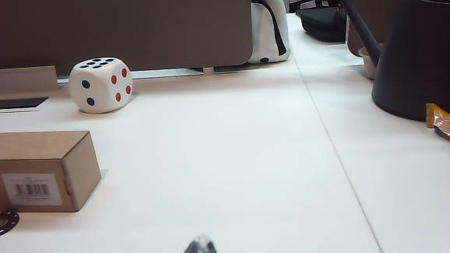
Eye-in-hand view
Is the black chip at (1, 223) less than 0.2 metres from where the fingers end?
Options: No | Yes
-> No
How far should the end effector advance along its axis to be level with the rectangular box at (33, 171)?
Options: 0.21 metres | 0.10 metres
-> 0.21 metres
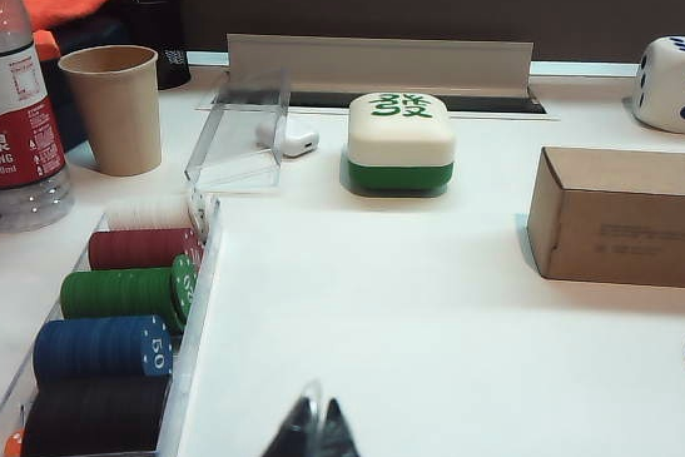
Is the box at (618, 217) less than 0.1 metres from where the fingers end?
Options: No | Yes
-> No
